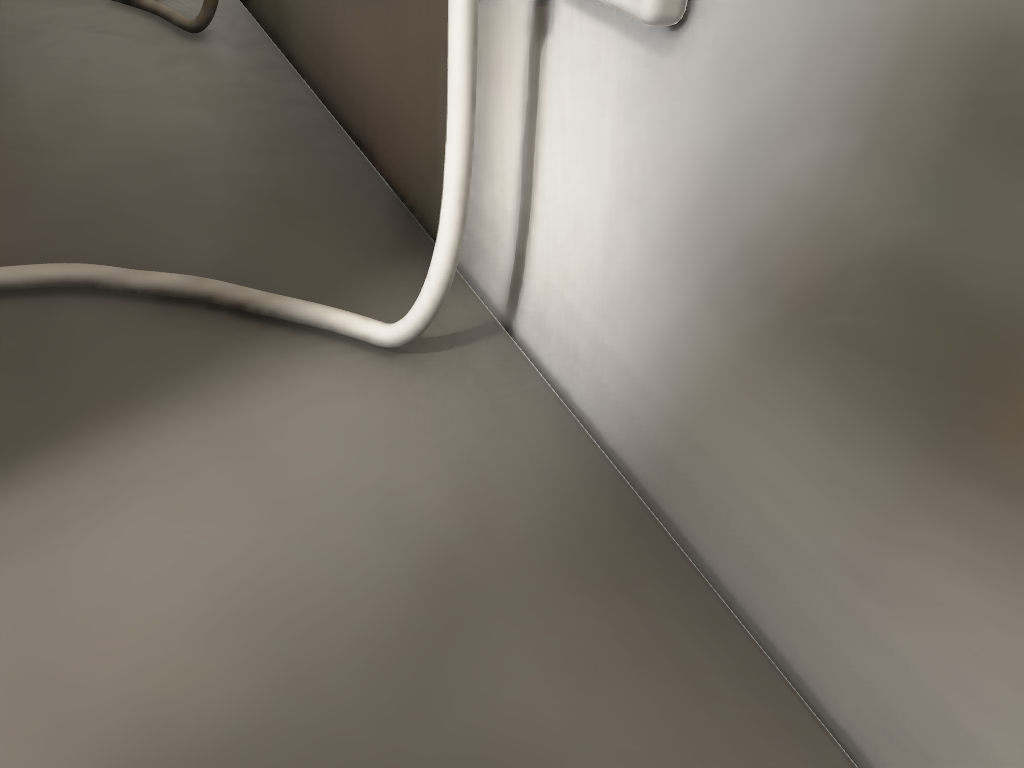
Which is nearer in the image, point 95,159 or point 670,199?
point 670,199

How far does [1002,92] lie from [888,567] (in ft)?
0.22

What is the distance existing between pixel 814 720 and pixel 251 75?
33.4 cm

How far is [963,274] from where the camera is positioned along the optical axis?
0.363 feet

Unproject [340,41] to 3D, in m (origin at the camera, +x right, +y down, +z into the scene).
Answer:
(-0.064, -0.128, 0.329)

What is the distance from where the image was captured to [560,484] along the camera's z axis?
18.5 centimetres

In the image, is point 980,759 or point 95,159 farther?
point 95,159

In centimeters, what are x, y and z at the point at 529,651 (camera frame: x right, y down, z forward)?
(0.3, 4.6, 15.0)

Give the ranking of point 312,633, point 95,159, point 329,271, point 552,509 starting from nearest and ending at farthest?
1. point 312,633
2. point 552,509
3. point 329,271
4. point 95,159

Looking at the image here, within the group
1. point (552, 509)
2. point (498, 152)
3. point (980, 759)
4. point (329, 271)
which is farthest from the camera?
point (329, 271)

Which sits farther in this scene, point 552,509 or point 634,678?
point 552,509

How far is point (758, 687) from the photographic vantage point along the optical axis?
0.489 ft

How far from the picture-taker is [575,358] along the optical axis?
0.676ft

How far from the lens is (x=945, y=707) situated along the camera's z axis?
125 millimetres

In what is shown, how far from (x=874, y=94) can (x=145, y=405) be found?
0.504ft

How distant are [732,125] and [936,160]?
40mm

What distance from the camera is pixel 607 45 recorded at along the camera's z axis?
0.17 metres

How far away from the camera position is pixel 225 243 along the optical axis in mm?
252

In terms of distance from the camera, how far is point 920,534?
0.406 feet

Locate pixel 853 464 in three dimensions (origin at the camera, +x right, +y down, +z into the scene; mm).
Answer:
(52, 12, 133)

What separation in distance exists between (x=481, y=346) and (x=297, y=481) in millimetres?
66

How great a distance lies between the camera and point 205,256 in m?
0.24

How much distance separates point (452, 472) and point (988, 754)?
106mm
